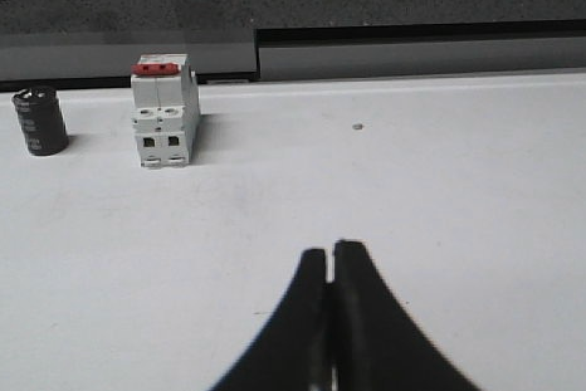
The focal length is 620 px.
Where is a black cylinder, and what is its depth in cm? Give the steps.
Position in the image: (45, 137)
Edges: (31, 87), (50, 153)
Apparent size = √((50 − 31)² + (153 − 87)²) = 69 px
Actual size ≈ 5.2 cm
Depth = focal length × actual size ÷ apparent size = 620 × 5.2 ÷ 69 = 46.7 cm
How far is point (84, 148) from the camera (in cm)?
48.7
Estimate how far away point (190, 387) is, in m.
0.30
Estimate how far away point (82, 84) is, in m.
0.58
